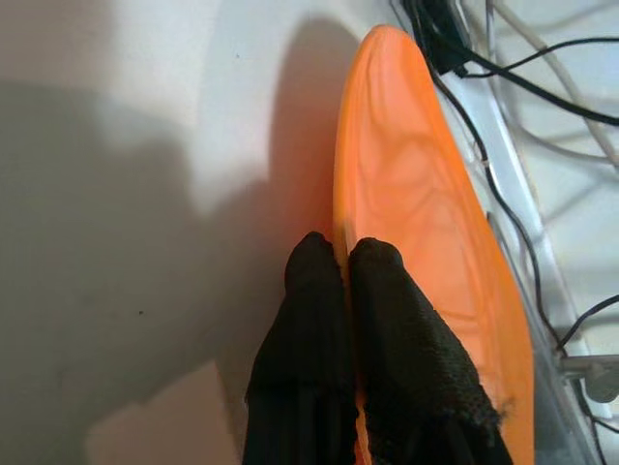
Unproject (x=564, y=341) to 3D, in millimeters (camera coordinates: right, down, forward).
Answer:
(325, 136, 499)

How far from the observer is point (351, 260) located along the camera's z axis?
3.37 inches

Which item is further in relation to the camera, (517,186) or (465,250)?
(517,186)

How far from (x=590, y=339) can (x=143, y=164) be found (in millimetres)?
617

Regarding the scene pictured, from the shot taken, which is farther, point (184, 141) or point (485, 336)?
point (485, 336)

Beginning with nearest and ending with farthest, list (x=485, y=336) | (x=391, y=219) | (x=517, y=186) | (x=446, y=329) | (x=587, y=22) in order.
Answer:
(x=446, y=329) → (x=391, y=219) → (x=485, y=336) → (x=587, y=22) → (x=517, y=186)

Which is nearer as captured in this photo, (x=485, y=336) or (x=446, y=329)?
(x=446, y=329)

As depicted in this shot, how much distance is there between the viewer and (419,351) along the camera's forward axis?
0.062 metres

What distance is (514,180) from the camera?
0.439 m

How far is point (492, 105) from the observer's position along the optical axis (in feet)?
1.347

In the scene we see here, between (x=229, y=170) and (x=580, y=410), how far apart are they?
604 mm

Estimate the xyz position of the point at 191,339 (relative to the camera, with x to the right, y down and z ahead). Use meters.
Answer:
(-0.026, 0.022, 0.083)

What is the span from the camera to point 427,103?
0.195m

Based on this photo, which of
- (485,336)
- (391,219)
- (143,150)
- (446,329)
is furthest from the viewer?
(485,336)

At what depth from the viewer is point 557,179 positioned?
0.433 m

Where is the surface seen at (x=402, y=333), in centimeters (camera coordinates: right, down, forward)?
(1.5, 1.6, 6.4)

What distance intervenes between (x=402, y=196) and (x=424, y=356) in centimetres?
12.5

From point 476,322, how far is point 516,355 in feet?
0.116

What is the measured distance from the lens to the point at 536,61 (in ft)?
1.214

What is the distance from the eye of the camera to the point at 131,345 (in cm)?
7.5

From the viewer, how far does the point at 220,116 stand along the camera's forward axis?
0.109m

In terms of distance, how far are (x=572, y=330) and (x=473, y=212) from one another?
0.395m

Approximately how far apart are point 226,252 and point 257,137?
42mm
